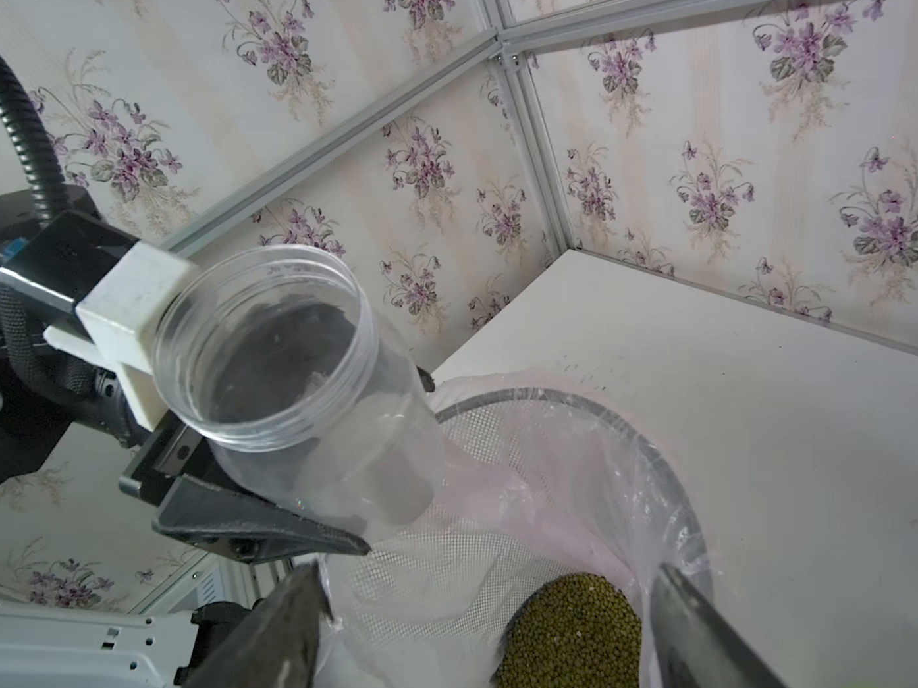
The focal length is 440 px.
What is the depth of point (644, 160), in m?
0.692
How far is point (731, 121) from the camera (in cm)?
56.1
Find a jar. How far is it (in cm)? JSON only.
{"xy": [308, 455], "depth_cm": 14.5}
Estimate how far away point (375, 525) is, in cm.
18.6
